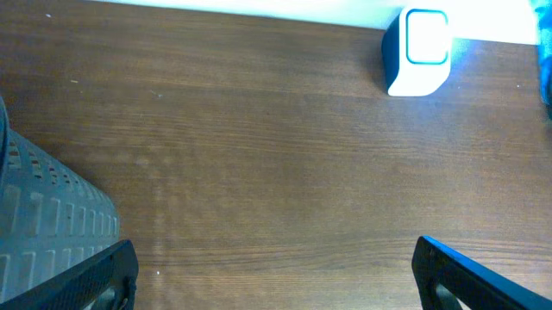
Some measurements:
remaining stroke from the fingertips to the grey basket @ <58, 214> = 0.091 m
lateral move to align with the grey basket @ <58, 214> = left: 0.158 m
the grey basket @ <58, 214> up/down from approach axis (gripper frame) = down: 0.055 m
